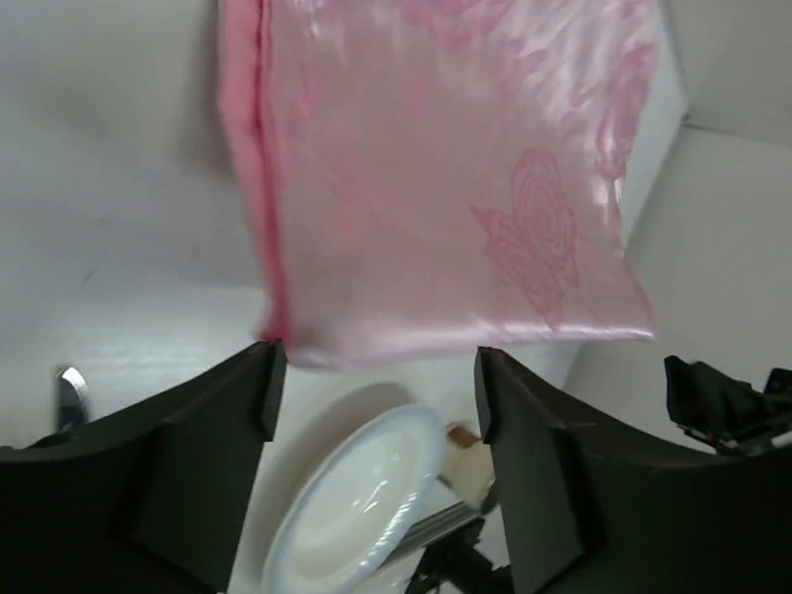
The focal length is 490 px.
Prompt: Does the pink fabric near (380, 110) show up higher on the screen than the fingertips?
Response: yes

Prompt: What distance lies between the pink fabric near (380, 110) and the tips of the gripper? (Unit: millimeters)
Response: 188mm

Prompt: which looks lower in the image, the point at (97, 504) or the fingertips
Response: the point at (97, 504)

